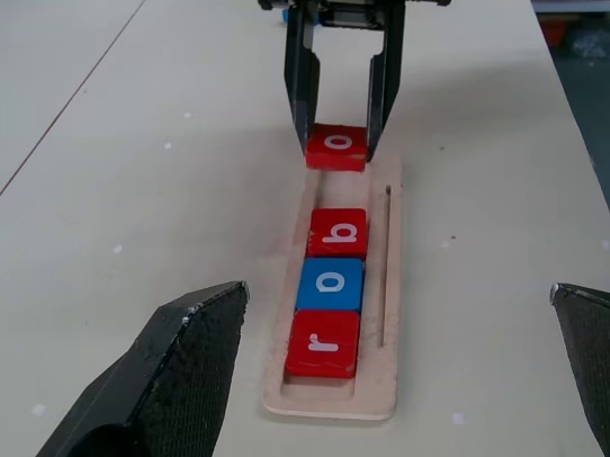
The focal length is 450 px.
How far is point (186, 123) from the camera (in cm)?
30.4
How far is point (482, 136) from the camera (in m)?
0.287
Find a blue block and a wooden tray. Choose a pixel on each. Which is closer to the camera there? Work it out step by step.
Blue block: pixel (331, 281), depth: about 21.6 cm
Wooden tray: pixel (366, 396), depth: about 18.6 cm
Comparison: 18.6 < 21.6
Closer: wooden tray
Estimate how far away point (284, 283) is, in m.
0.222
